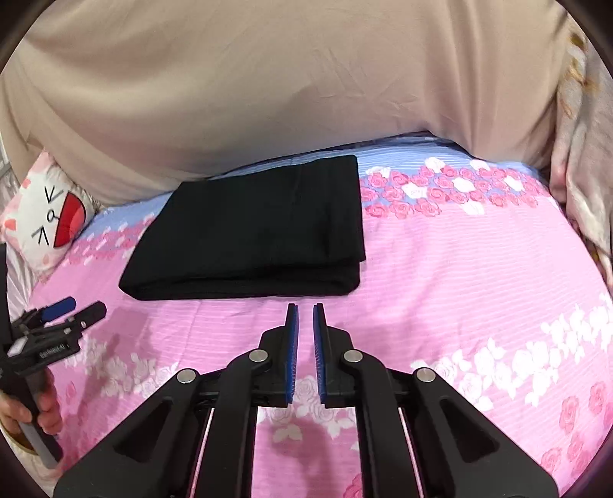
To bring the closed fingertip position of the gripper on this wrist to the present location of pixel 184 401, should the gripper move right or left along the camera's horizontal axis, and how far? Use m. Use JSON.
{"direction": "left", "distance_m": 0.038}

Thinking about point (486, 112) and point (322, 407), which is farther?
point (486, 112)

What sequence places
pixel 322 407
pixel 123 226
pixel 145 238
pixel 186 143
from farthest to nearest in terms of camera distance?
1. pixel 123 226
2. pixel 186 143
3. pixel 145 238
4. pixel 322 407

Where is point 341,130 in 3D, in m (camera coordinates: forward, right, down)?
(0.358, 0.060, -0.197)

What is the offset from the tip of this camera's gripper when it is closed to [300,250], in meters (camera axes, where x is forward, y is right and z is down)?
(0.083, -0.005, -0.035)

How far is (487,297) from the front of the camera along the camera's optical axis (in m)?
0.181

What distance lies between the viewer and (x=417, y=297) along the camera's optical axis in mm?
205

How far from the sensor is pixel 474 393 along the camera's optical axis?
0.418 ft

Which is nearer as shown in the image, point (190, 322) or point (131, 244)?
point (190, 322)

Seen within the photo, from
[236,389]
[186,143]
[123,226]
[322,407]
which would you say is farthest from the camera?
[123,226]

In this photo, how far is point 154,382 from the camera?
7.35 inches

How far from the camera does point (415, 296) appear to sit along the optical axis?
0.206 m

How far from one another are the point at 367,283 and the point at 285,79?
0.936ft

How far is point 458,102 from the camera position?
10.64 inches

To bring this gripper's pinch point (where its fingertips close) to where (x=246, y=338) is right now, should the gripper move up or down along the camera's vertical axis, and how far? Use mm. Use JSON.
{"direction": "down", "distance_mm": 49}

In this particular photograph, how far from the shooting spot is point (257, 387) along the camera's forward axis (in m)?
0.071

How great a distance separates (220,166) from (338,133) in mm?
233

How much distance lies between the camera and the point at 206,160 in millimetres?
405

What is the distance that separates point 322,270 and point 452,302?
0.129 metres

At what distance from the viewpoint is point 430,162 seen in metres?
0.353

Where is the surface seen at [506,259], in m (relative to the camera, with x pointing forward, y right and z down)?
(0.202, 0.232, 0.011)

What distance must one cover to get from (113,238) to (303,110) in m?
0.515

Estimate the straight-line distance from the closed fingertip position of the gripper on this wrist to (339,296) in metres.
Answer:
0.102

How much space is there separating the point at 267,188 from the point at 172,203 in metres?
0.179

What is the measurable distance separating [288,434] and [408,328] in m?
0.134

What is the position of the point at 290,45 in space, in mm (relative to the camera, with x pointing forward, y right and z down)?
(225, -19, -265)
